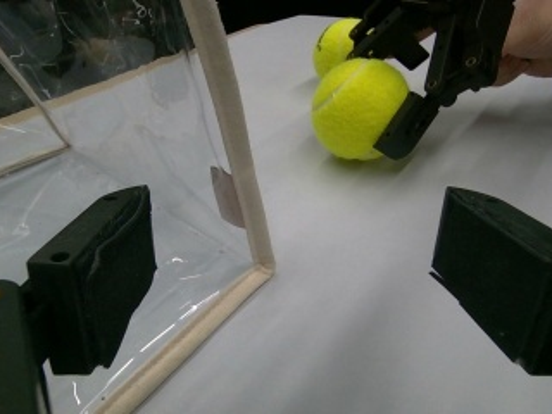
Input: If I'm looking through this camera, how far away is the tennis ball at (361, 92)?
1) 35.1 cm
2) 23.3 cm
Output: 2
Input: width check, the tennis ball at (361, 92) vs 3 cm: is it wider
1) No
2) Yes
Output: 2
